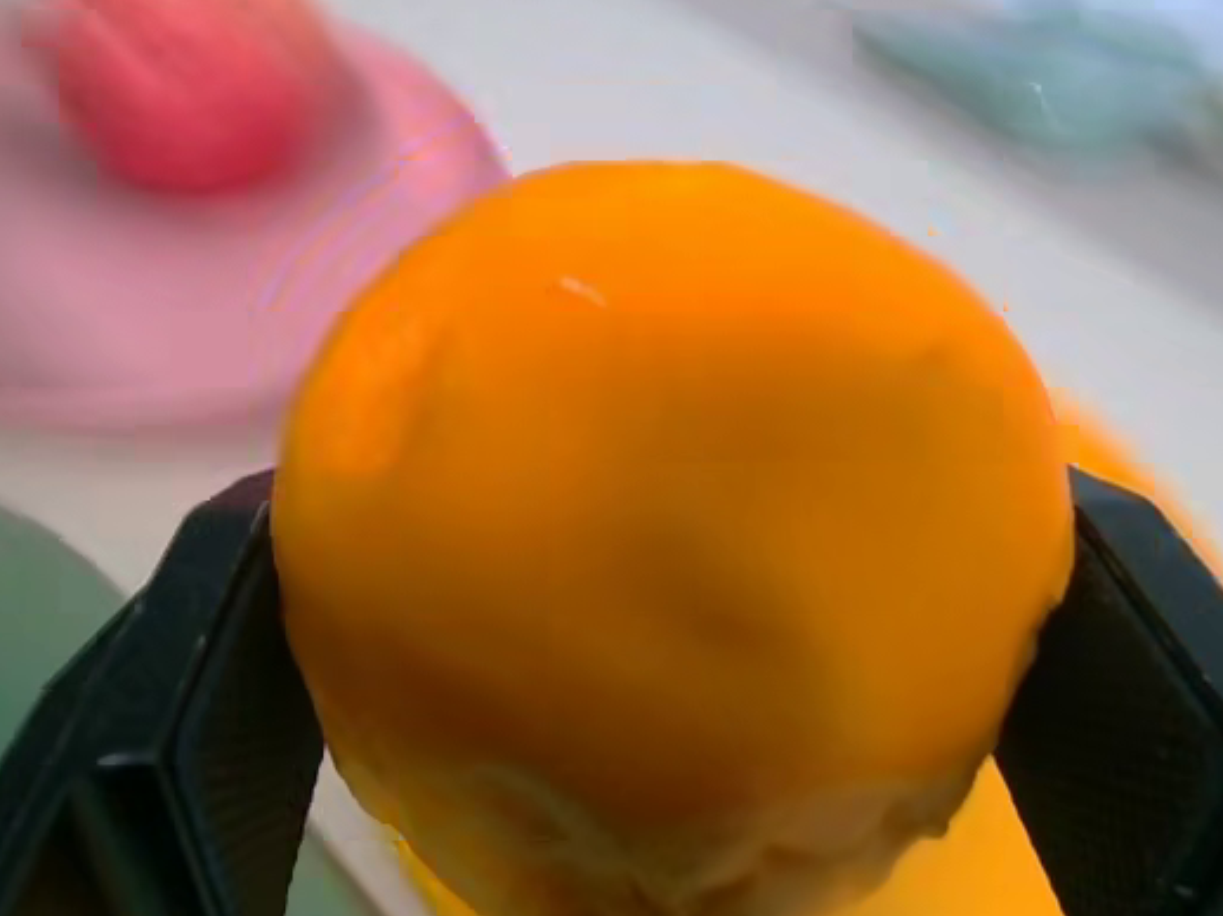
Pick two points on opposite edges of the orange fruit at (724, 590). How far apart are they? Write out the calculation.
Real span ≈ 5.6 cm
Endpoints: (298, 394), (1001, 718)
Apparent span = sqrt((1001 - 298)^2 + (718 - 394)^2) = 774 px
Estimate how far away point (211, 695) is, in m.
0.06
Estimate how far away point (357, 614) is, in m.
0.06
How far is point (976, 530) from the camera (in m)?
0.06
